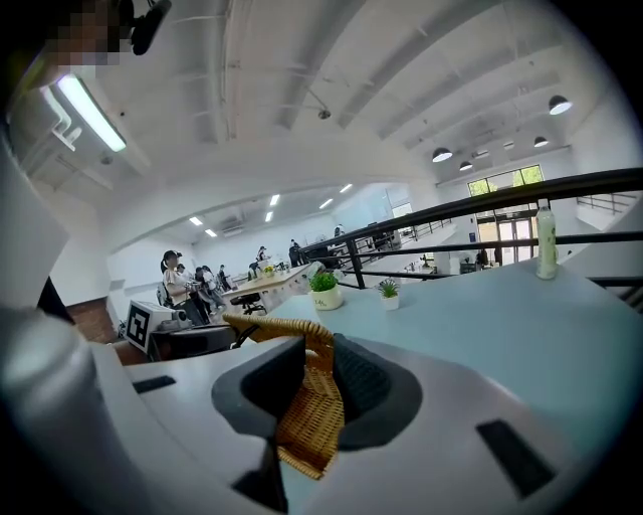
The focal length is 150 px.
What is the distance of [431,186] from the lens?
15.294 feet

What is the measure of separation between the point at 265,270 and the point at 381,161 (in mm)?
4082

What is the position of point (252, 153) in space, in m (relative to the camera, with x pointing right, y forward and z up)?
(-1.249, 2.270, 1.950)

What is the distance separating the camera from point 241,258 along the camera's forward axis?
16.242 feet

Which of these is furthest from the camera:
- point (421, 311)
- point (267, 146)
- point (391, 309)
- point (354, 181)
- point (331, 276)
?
point (354, 181)

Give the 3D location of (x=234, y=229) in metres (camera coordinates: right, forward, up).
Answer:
(-2.982, 4.727, 1.072)

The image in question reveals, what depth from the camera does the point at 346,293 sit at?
666 mm

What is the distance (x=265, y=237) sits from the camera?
5.125 metres

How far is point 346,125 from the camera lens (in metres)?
2.843

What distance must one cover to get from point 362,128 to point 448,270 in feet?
19.719

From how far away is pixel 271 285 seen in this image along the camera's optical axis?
1681 mm

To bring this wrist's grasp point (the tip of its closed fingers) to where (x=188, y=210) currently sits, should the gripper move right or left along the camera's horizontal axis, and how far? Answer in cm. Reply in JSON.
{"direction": "left", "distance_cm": 207.2}

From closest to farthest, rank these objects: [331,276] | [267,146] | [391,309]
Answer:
[391,309] → [331,276] → [267,146]

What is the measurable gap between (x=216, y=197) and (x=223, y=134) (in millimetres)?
1128

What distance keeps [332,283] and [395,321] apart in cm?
26.2

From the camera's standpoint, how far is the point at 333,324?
457mm

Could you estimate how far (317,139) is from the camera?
2.837 m

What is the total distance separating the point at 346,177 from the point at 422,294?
10.943 ft

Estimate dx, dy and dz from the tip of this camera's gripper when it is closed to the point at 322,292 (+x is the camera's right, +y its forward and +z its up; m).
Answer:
(0.008, 0.452, -0.063)

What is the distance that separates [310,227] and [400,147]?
409.9 cm

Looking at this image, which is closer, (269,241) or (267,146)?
(267,146)

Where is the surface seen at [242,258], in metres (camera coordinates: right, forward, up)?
(-2.767, 4.959, 0.110)

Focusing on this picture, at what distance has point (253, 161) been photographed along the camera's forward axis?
2.285m

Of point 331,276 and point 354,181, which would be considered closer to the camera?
point 331,276

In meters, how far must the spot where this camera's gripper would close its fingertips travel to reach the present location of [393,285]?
0.391

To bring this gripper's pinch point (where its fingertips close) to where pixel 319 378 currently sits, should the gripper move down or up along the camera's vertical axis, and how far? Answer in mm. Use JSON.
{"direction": "down", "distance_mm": 124}

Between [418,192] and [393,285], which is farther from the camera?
[418,192]
